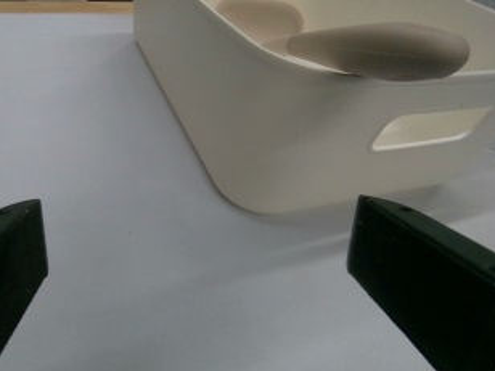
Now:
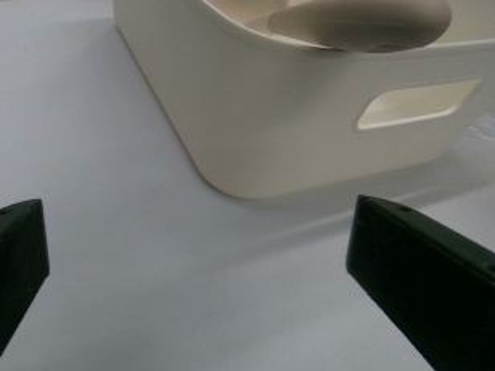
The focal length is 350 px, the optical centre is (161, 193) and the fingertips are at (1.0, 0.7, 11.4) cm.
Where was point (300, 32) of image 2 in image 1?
[320, 56]
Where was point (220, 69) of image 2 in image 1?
[240, 88]
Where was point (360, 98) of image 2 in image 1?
[376, 121]
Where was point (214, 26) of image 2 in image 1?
[236, 47]
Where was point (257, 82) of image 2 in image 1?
[277, 102]
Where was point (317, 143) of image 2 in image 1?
[332, 162]
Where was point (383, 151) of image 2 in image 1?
[395, 172]
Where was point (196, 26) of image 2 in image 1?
[219, 46]
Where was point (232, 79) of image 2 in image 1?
[251, 97]
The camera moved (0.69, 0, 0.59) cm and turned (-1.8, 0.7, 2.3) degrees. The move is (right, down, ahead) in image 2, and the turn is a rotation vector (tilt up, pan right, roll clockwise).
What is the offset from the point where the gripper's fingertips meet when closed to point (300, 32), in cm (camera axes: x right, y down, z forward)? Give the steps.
Same point in image 1: (320, 56)
Lens distortion: small
Without the rotation = (320, 56) rotated by (1.8, -0.7, -2.3) degrees = (311, 38)
Disparity in x = 311 - 300 = 11 px
Pixels from centre = 311 - 161 = 150 px
Depth = (focal length · move right - pixels from centre · move ahead) / disparity = (350 · 0.69 - 150 · 0.59) / 11 = (241.5 - 88.5) / 11 = 153 / 11 = 13.9 cm
Right of the camera = (x - centre x) · depth / focal length = (300 - 161) · 13.9 / 350 = 5.5 cm
Down from the camera = (y - centre y) · depth / focal length = (32 - 193) · 13.9 / 350 = -6.4 cm
From the fingertips = (right, down, depth) - fingertips = (5.5, -6.4, 13.9) - (1.0, 0.7, 11.4) = (4.5, -7.1, 2.5) cm
If I closed now, would that point be between the fingertips? no
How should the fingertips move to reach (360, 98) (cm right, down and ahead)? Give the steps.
Same point in image 1: (376, 121)
Lens distortion: small
Without the rotation = (376, 121) rotated by (1.8, -0.7, -2.3) degrees = (368, 102)
Disparity in x = 368 - 360 = 8 px, too small to triangulate
Estimated depth ≈ 14.8 cm
Right of the camera = (x - centre x) · depth / focal length = (360 - 161) · 14.8 / 350 = 8.4 cm
Down from the camera = (y - centre y) · depth / focal length = (98 - 193) · 14.8 / 350 = -4.0 cm
From the fingertips = (right, down, depth) - fingertips = (8.4, -4.0, 14.8) - (1.0, 0.7, 11.4) = (7.4, -4.7, 3.4) cm
If I closed now, would that point be between the fingertips? no
